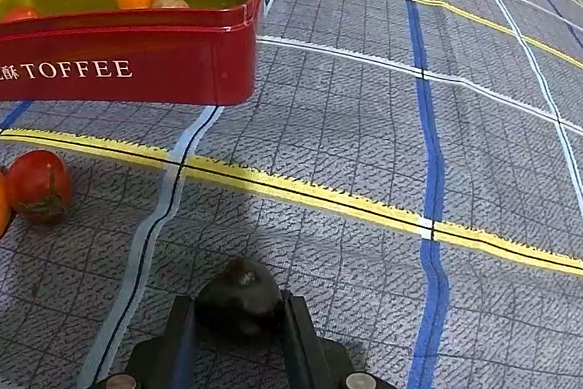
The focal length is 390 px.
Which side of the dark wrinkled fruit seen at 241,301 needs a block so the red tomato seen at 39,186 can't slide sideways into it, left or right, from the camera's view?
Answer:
Left.
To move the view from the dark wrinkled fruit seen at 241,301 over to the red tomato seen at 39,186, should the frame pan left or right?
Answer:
Left.
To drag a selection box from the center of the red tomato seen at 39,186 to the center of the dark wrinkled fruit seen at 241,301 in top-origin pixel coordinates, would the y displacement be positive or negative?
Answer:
Positive.
